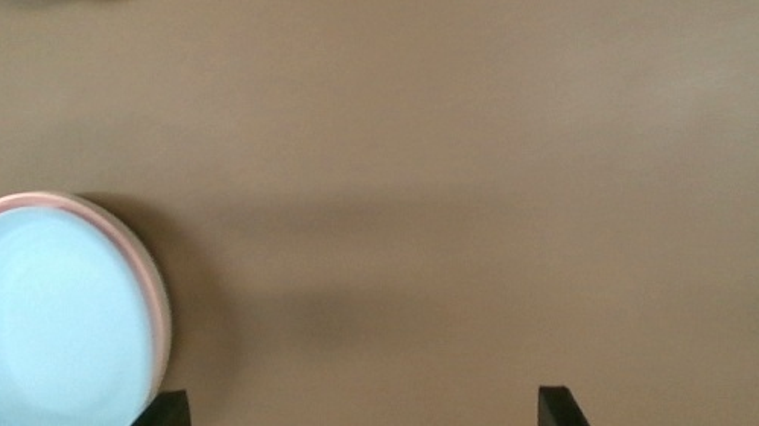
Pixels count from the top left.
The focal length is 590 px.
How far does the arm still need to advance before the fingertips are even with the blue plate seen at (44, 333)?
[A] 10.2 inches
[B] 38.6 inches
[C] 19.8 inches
A
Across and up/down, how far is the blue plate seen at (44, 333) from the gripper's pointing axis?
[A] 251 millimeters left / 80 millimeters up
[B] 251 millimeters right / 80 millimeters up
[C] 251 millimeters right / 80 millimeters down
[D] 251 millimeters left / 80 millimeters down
D
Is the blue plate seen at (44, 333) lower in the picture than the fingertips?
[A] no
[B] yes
A
